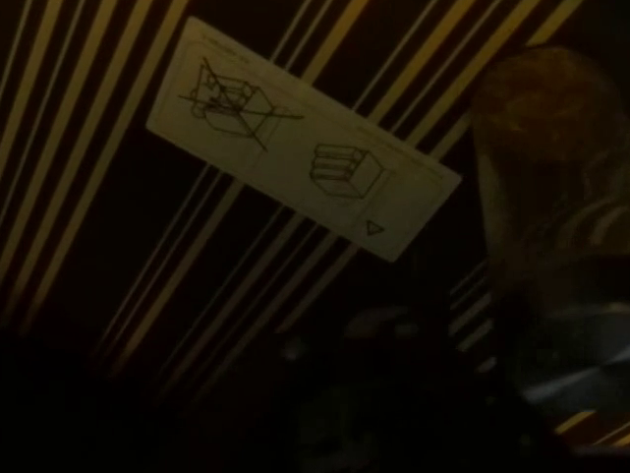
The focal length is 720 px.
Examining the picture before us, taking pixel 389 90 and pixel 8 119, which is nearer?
pixel 389 90

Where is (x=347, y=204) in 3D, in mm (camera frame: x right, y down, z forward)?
(12, -12, 259)

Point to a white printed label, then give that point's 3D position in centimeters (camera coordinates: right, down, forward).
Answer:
[304, 138], at (-0.3, -3.3, 24.6)

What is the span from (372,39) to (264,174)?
6.9cm

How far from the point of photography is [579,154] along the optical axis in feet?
0.534

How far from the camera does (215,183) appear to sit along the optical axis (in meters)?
0.270

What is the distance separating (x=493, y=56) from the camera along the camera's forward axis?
0.677 feet

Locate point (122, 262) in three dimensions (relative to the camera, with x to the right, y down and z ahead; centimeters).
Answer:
(-7.7, 1.0, 31.3)

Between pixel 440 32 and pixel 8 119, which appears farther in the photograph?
pixel 8 119

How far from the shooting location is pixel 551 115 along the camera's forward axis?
0.176 metres

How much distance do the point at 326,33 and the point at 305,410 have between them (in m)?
0.137

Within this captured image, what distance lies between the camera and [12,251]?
12.83 inches

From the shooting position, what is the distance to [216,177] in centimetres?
26.8

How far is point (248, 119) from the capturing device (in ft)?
0.811

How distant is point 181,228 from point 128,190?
0.024 m

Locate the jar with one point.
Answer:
(563, 185)

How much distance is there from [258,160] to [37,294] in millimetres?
141

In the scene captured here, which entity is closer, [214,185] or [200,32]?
[200,32]

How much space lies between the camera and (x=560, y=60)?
19.4cm
